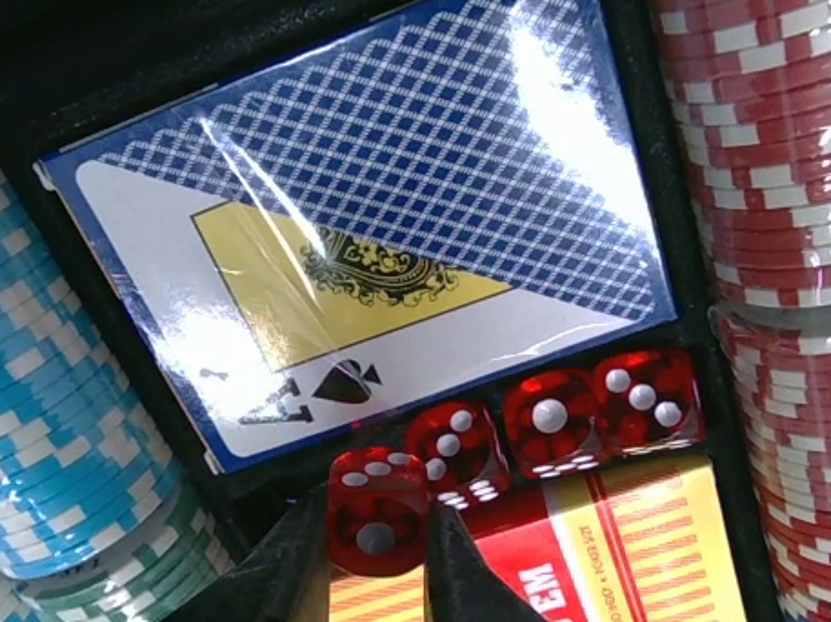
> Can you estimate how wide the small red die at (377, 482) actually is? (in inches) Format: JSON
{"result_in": 0.7}
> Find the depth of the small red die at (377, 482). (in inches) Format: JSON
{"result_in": 5.3}
